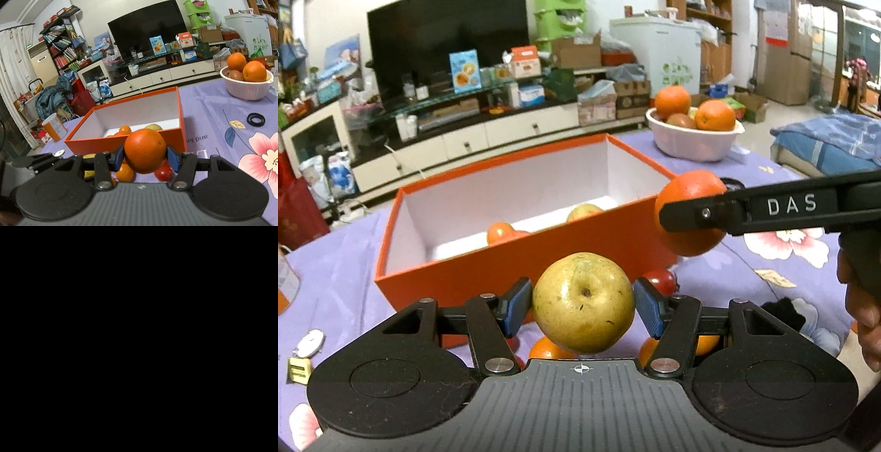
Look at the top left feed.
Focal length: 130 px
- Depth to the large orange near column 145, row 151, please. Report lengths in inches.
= 4.8
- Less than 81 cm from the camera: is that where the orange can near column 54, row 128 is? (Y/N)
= Y
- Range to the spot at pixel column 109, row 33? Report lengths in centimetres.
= 184.5
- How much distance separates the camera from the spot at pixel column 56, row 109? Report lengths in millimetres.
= 1256
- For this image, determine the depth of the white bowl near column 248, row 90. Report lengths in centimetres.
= 28.4
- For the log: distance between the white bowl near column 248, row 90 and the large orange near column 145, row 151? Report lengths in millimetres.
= 366
